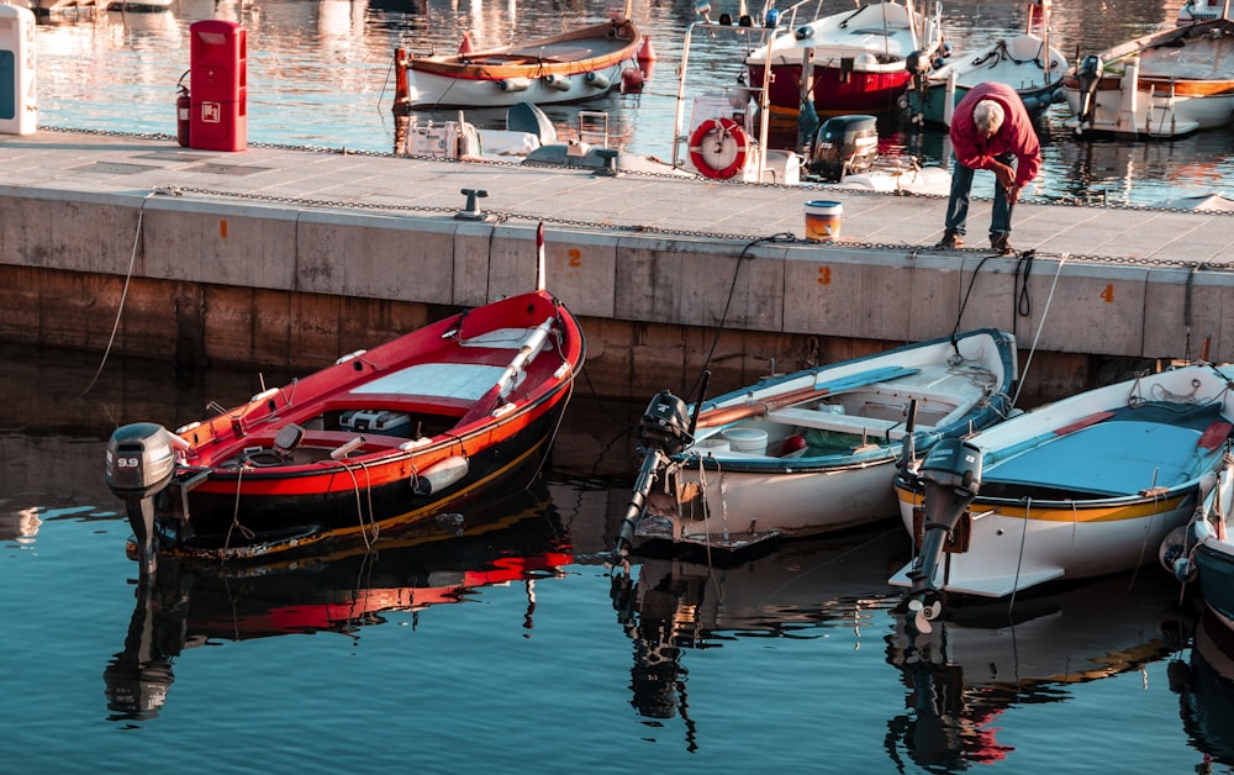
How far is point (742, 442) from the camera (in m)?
14.070
